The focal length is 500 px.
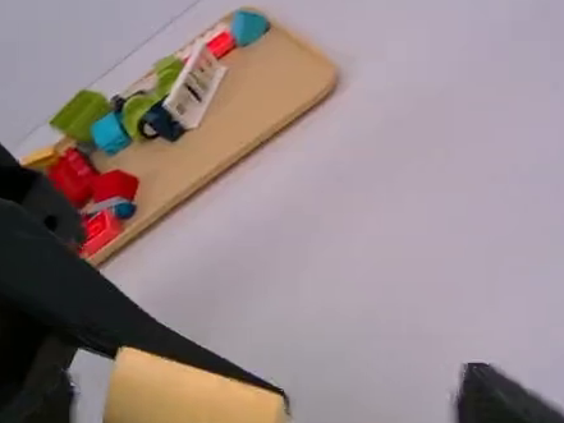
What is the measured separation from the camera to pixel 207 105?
539 mm

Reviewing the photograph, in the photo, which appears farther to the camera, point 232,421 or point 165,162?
point 165,162

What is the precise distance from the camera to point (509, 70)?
375 millimetres

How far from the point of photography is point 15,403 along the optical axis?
7.6 centimetres

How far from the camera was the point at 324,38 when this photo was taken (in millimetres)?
522

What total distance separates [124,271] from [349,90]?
0.26 meters

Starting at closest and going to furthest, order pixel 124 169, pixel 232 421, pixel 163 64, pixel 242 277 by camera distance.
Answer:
pixel 232 421 < pixel 242 277 < pixel 124 169 < pixel 163 64

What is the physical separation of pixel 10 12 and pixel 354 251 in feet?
1.95

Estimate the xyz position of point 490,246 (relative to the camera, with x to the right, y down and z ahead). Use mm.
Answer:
(122, 20, 297)

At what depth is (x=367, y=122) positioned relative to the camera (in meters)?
0.41

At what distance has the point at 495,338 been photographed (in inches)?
10.39

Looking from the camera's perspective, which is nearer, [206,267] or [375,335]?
[375,335]

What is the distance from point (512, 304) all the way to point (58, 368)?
0.24 meters

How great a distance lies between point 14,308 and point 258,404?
0.06 meters

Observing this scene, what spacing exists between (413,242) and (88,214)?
0.32 metres

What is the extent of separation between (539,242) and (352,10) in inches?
13.54

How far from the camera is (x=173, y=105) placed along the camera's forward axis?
1.652 ft

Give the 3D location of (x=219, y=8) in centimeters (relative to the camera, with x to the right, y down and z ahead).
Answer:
(-8.9, -28.6, 70.1)

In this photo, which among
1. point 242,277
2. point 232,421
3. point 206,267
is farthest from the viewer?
point 206,267

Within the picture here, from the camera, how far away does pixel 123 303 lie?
0.354 ft

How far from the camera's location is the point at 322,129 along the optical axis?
0.43m

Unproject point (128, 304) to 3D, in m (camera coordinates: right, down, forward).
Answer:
(-0.033, 0.020, 0.108)

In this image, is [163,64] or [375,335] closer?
[375,335]
